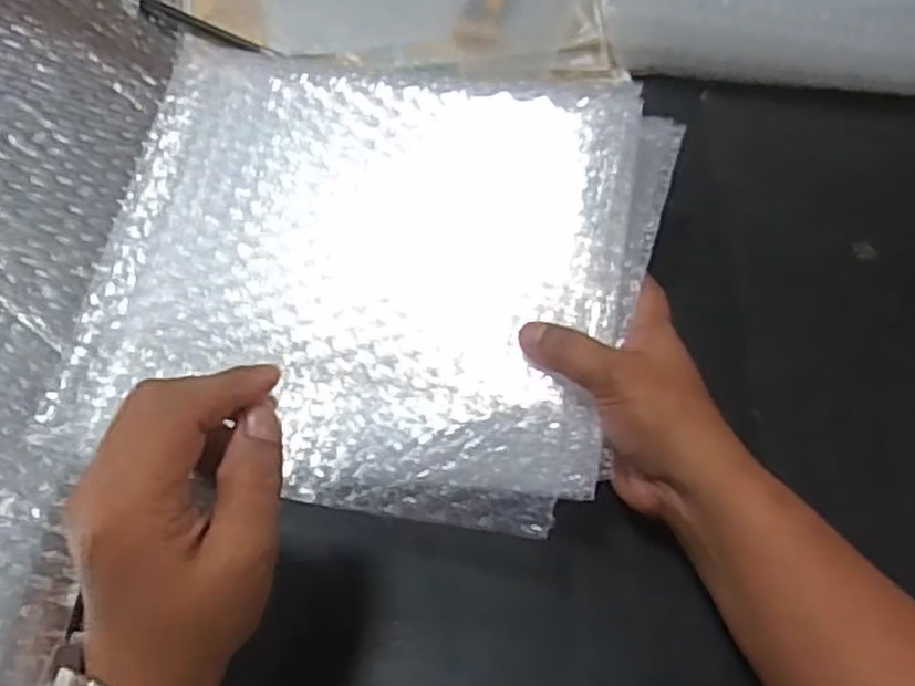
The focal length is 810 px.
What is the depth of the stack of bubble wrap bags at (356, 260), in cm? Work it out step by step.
Endpoints: (97, 263), (627, 321)
Real size ~ 27.5 cm
Size in pixels = sqrt((627 - 97)**2 + (321 - 263)**2) = 533 px
Distance = focal length * real size / size in pixels = 810 * 27.5 / 533 = 41.8 cm
